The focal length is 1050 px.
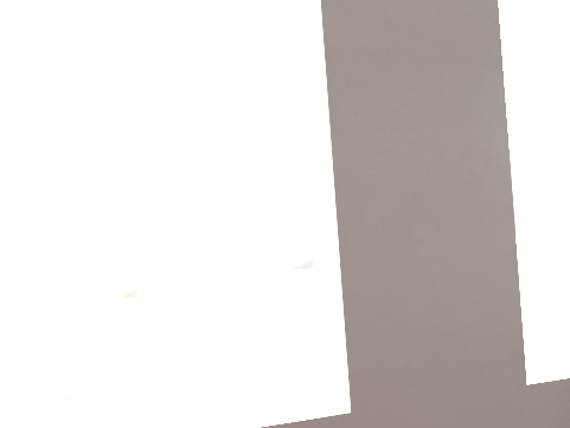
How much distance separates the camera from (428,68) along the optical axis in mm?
6203

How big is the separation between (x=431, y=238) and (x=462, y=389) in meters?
0.91

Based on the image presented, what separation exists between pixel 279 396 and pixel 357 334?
13.1 m

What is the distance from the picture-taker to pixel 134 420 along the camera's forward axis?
17036 millimetres

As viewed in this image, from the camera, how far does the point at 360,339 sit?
19.1 feet

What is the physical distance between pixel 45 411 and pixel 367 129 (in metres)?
14.9

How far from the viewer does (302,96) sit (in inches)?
241

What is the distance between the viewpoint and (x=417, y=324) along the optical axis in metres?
6.01

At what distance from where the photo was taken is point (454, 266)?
6169mm

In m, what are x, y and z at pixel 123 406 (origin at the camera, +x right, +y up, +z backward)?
(-2.89, -3.48, -19.35)

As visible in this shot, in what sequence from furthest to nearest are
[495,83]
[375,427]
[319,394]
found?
[319,394]
[495,83]
[375,427]

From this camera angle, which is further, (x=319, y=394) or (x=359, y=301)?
(x=319, y=394)

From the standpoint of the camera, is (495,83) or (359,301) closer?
(359,301)

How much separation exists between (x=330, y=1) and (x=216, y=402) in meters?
13.5

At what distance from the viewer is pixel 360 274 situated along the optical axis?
586 cm

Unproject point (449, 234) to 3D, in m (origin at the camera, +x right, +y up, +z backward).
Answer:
(0.98, -0.12, -6.17)

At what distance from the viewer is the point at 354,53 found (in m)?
5.97

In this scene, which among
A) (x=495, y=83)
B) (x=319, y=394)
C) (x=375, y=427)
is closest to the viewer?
(x=375, y=427)

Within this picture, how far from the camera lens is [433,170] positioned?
6156 millimetres

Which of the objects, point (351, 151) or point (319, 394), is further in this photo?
point (319, 394)

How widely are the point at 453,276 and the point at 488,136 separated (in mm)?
908

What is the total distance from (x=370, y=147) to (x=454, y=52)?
2.85ft

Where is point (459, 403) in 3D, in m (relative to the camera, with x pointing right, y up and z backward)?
(1.03, -1.12, -6.10)
